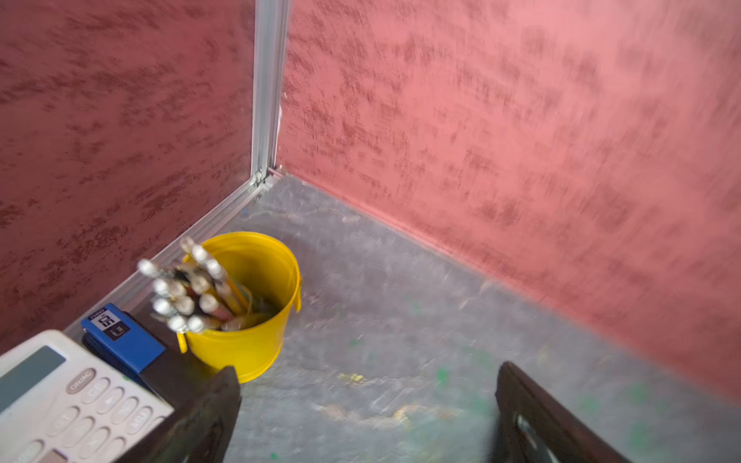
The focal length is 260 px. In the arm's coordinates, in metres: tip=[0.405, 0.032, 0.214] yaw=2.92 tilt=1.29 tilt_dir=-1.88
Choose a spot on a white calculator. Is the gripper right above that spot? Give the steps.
White calculator: at (60, 401)
Going straight down, the gripper lands: below the picture
Gap right in the picture ≈ -0.189 m
Gap up in the picture ≈ 0.025 m
Picture right, in the arm's axes = (cos(yaw), sin(yaw)) = (cos(2.92), sin(2.92)) = (-0.976, 0.220)
Picture up, in the arm's axes = (-sin(yaw), cos(yaw)) = (-0.220, -0.976)
Move = gap right × picture right + gap up × picture up = -0.189 × (-0.976, 0.220) + 0.025 × (-0.220, -0.976) = (0.179, -0.066) m
Goal = tip + move = (0.405, 0.032) + (0.179, -0.066) = (0.584, -0.034) m
Length of the move = √(0.179² + (-0.066)²) = 0.191 m
Lined up (within 0.02 m)? 0.191 ≥ 0.02, so no
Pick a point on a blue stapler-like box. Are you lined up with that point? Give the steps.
Blue stapler-like box: at (120, 341)
Going straight down, the gripper lands: below the picture
Gap right in the picture ≈ -0.170 m
Gap up in the picture ≈ 0.066 m
Picture right, in the arm's axes = (cos(yaw), sin(yaw)) = (cos(2.92), sin(2.92)) = (-0.976, 0.220)
Picture up, in the arm's axes = (-sin(yaw), cos(yaw)) = (-0.220, -0.976)
Move = gap right × picture right + gap up × picture up = -0.170 × (-0.976, 0.220) + 0.066 × (-0.220, -0.976) = (0.151, -0.102) m
Goal = tip + move = (0.405, 0.032) + (0.151, -0.102) = (0.556, -0.070) m
Length of the move = √(0.151² + (-0.102)²) = 0.182 m
Lined up (within 0.02 m)? 0.182 ≥ 0.02, so no
